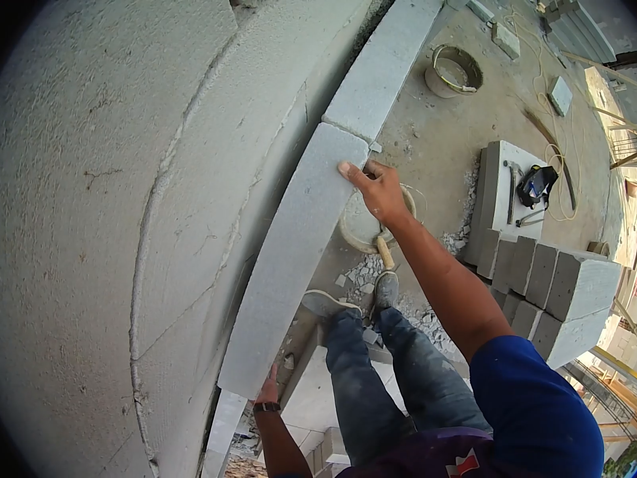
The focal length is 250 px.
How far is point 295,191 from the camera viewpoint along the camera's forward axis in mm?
397

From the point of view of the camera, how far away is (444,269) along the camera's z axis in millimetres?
319

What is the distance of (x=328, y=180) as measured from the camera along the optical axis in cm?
39.6

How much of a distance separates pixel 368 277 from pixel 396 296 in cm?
16.6

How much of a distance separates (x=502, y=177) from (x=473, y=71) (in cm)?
53.7

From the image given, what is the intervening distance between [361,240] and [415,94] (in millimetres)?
754

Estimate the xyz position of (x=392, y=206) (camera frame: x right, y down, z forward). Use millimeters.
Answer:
(117, -52, 373)

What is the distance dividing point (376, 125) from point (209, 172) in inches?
12.46

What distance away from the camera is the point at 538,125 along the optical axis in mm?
945

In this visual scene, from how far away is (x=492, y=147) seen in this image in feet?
2.79

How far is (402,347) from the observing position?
692 millimetres

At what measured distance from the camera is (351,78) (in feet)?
1.21

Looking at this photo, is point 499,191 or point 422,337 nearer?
point 422,337

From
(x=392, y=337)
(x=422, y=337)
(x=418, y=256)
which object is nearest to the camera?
(x=418, y=256)

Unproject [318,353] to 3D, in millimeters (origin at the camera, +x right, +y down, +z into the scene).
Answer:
(-5, 477, 950)

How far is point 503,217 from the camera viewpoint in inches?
33.21

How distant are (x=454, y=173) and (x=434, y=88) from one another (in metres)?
0.43

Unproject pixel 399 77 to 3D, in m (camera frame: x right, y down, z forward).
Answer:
(0.144, -0.303, 0.366)

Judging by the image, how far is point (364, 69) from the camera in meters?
0.36

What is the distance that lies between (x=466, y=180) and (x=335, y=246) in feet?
2.36

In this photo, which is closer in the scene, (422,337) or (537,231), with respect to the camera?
(422,337)

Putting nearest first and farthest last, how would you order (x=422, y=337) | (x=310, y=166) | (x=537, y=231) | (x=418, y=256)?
(x=418, y=256)
(x=310, y=166)
(x=422, y=337)
(x=537, y=231)

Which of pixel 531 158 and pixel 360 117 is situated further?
pixel 531 158
